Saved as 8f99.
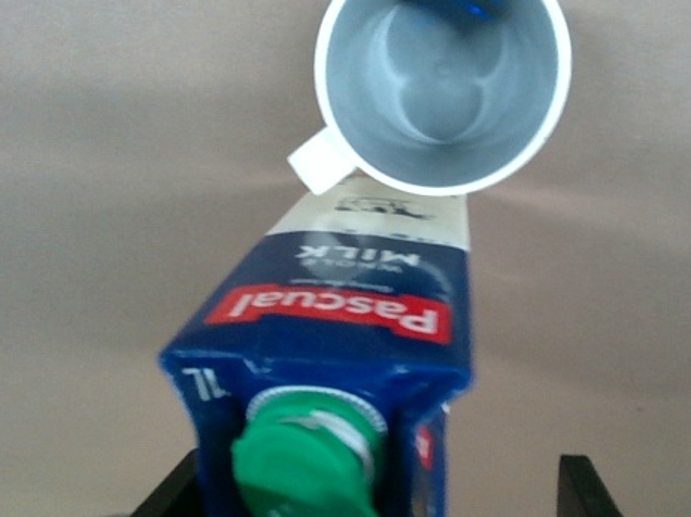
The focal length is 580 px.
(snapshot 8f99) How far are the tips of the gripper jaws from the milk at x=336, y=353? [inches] 3
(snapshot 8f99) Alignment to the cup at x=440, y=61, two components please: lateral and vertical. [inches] right: 1, up: 6
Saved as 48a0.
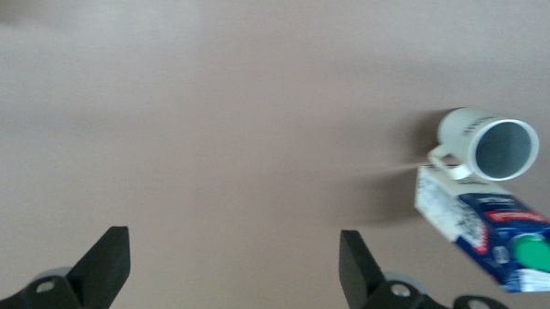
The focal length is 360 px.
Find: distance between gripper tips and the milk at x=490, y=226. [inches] 14
